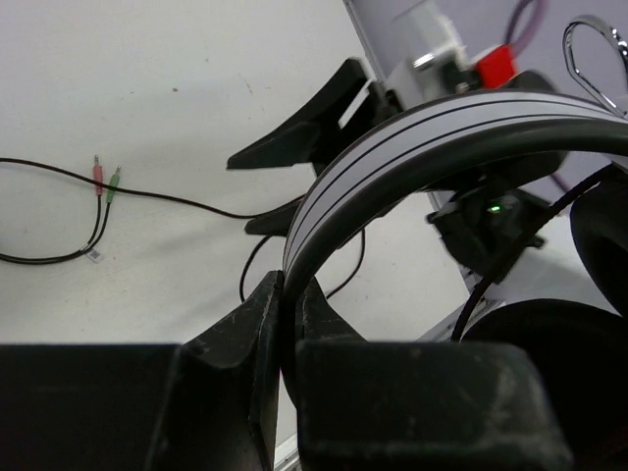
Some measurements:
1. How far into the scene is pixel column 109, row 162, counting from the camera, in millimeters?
455 millimeters
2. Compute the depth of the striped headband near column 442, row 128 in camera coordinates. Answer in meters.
0.101 meters
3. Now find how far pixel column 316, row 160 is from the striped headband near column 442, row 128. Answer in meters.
0.237 meters
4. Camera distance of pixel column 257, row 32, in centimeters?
60.9 centimeters
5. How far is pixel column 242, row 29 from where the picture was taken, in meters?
0.595 meters
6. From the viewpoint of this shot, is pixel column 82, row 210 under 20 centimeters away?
nope
